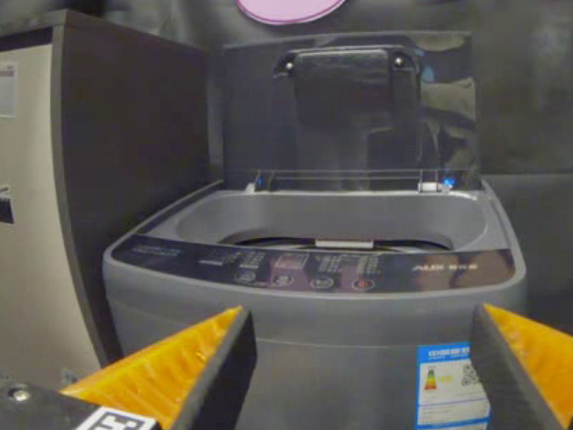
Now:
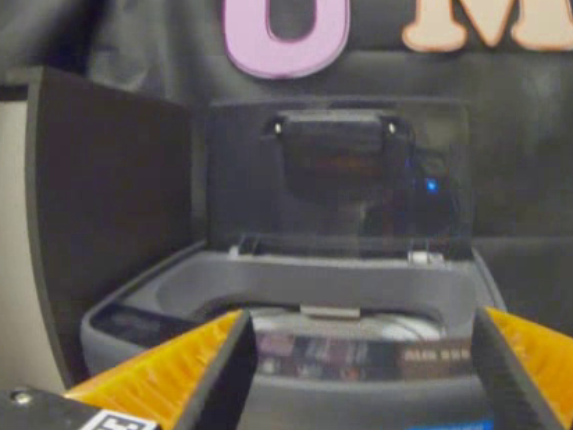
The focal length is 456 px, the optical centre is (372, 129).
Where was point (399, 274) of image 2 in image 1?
[410, 203]
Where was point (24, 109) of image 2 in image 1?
[49, 51]
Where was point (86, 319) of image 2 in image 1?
[109, 251]
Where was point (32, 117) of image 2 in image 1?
[57, 59]
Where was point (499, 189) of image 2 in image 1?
[508, 128]
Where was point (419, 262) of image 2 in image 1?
[429, 190]
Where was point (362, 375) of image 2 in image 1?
[373, 283]
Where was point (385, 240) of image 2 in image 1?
[396, 170]
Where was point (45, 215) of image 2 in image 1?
[70, 147]
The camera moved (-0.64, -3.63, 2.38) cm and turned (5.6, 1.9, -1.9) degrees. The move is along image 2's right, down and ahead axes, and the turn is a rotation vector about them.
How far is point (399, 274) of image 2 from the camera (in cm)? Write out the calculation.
In image 1: (410, 203)
Lens distortion: too large to triangulate
Depth by eye: about 48.6 cm
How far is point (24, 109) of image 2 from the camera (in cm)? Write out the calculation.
In image 1: (49, 51)
Lens distortion: too large to triangulate
Depth by eye: about 28.0 cm
